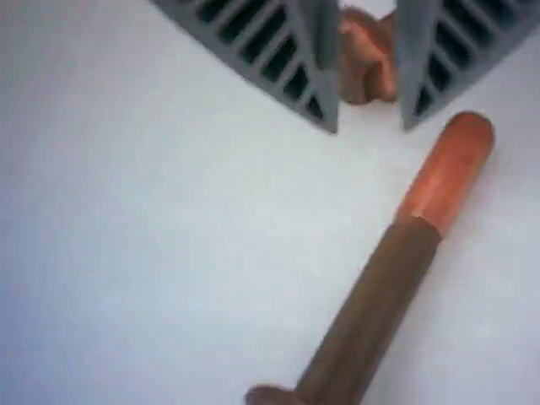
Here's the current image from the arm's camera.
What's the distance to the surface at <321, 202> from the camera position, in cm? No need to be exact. around 18 cm
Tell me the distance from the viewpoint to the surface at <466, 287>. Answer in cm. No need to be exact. around 21 cm
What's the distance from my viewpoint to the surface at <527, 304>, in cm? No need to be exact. around 21 cm
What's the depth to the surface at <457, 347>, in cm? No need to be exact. around 21 cm
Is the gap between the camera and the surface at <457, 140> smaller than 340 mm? yes
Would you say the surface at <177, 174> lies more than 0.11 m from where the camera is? yes
